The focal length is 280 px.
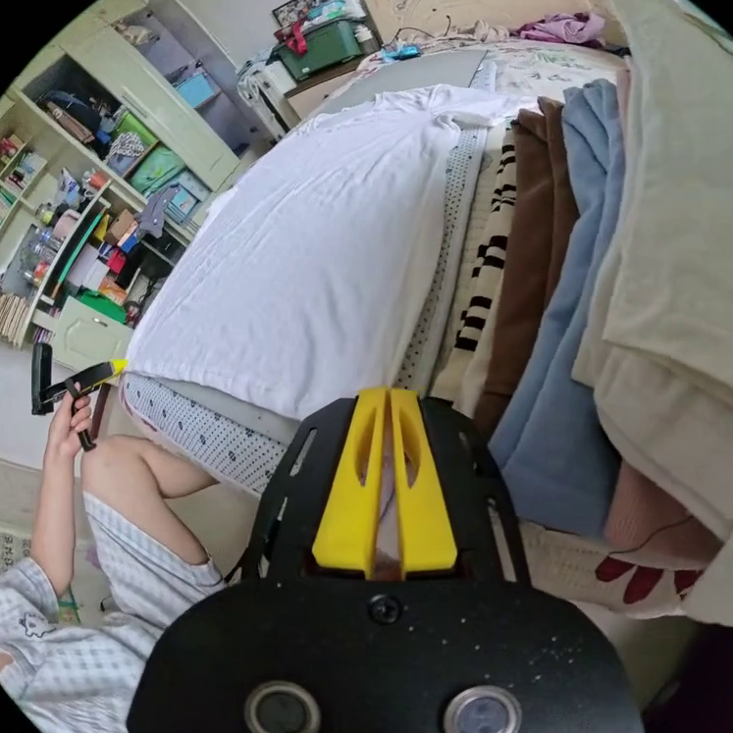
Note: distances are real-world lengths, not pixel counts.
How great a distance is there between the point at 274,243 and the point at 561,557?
42.8 centimetres

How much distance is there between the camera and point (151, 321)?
448mm

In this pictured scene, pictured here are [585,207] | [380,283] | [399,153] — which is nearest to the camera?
[585,207]

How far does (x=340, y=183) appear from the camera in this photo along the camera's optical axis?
13.13 inches

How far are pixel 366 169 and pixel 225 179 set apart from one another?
247.3 centimetres

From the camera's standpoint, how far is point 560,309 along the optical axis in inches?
5.84

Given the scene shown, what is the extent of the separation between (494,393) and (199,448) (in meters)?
0.330

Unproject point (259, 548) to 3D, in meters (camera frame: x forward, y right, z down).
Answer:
(0.058, -0.028, 0.045)

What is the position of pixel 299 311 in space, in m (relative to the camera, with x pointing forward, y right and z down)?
(0.267, -0.065, -0.054)

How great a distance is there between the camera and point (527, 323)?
0.172 metres

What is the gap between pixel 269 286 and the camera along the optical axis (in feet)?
0.994

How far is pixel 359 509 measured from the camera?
6.7 cm

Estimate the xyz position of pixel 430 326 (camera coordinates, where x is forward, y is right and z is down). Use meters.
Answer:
(0.219, 0.051, -0.033)

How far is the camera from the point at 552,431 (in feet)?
0.398

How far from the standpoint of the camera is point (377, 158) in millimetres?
333

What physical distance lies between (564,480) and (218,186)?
110.03 inches

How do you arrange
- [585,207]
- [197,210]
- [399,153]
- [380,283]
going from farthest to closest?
[197,210] → [399,153] → [380,283] → [585,207]

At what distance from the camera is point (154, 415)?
0.365 meters

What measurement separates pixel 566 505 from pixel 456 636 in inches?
4.40

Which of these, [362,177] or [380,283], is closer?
[380,283]

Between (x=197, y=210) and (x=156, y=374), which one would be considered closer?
(x=156, y=374)

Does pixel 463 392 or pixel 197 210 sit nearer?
pixel 463 392

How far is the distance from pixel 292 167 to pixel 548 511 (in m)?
0.595
